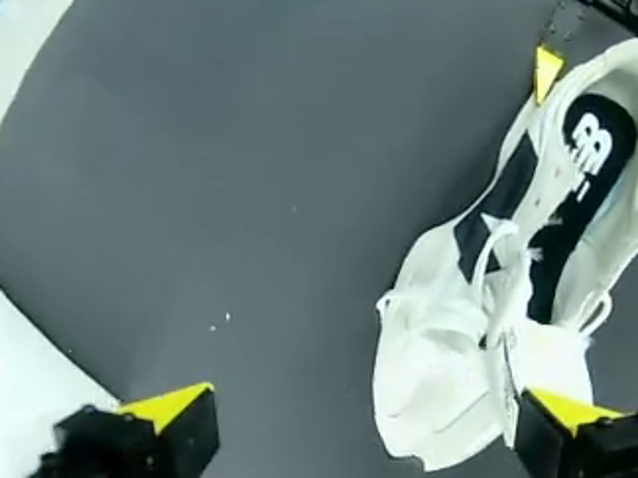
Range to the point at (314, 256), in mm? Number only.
285
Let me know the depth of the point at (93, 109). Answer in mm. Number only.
330
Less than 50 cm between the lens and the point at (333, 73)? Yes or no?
Yes.
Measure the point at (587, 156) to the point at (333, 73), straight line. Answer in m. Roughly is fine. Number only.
0.19
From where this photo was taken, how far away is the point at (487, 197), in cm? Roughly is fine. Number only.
24
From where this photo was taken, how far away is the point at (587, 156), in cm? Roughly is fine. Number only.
22
